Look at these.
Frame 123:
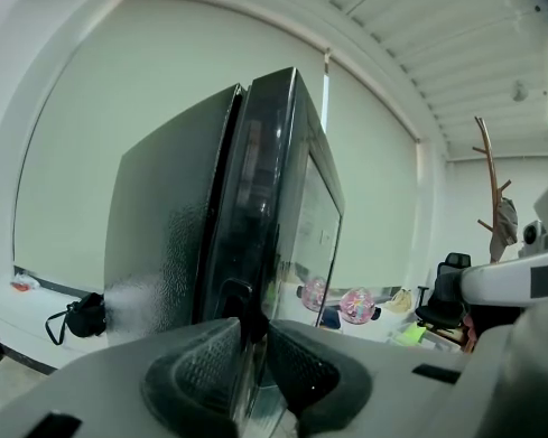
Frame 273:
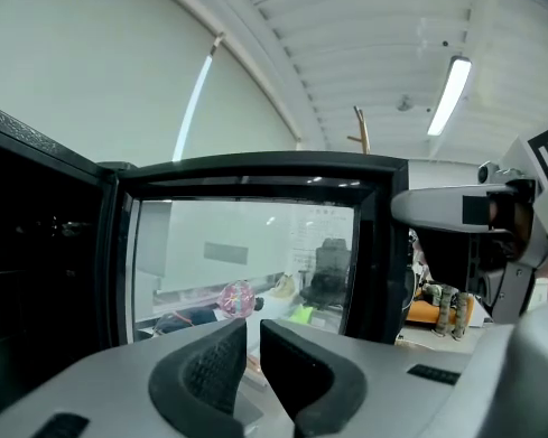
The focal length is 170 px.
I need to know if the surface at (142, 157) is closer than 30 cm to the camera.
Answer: no
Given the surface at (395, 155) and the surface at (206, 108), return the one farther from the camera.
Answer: the surface at (395, 155)
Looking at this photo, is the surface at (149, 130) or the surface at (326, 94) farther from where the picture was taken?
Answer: the surface at (326, 94)
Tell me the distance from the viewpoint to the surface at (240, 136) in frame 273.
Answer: 132.6 cm
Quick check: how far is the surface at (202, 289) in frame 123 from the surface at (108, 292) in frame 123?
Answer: 29.6 cm
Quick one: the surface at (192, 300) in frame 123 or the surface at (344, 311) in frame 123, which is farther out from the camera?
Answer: the surface at (344, 311) in frame 123
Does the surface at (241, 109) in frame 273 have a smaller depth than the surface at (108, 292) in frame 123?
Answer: no
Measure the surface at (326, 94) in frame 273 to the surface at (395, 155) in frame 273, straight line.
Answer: 191.5 cm
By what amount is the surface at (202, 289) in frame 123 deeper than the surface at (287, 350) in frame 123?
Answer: 3.2 cm
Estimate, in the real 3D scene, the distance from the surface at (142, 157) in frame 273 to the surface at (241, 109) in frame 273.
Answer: 99.3 cm
